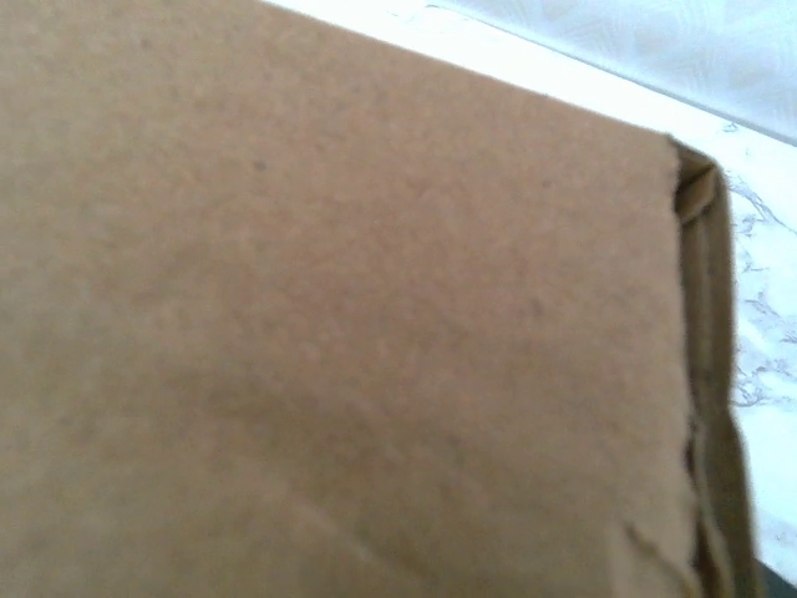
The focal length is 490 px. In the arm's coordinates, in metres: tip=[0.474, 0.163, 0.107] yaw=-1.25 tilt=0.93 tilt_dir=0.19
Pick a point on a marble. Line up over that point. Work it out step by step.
Marble: at (760, 165)
Where the gripper would land: (356, 523)
Gap right in the picture ≈ 0.233 m
Gap up in the picture ≈ 0.200 m
Picture right, in the arm's axes = (cos(yaw), sin(yaw)) = (cos(-1.25), sin(-1.25)) = (0.315, -0.949)
Picture up, in the arm's axes = (-sin(yaw), cos(yaw)) = (0.949, 0.315)
Move = gap right × picture right + gap up × picture up = 0.233 × (0.315, -0.949) + 0.200 × (0.949, 0.315) = (0.263, -0.158) m
New position = tip + move = (0.474, 0.163) + (0.263, -0.158) = (0.737, 0.005) m
Distance to move = √(0.263² + (-0.158)²) = 0.307 m
Lined up before the move (within 0.02 m)? 0.307 ≥ 0.02, so no
